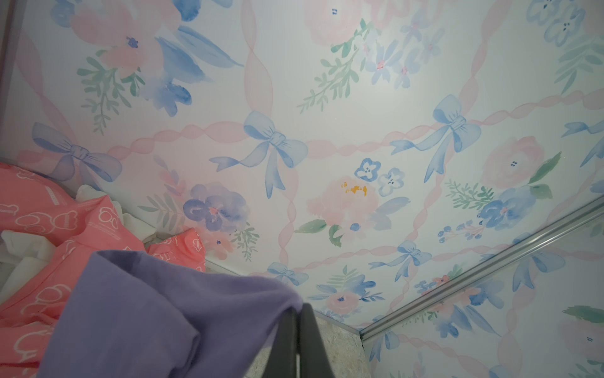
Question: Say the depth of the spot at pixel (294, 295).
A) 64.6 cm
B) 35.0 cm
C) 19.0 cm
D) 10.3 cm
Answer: D

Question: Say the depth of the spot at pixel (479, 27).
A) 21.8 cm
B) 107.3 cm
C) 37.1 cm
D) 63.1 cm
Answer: C

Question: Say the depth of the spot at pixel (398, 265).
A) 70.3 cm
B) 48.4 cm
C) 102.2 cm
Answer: A

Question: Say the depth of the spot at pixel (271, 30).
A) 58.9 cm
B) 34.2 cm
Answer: B

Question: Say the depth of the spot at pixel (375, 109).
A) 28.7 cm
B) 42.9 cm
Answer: B

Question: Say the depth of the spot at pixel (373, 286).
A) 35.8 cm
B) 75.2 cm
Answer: B

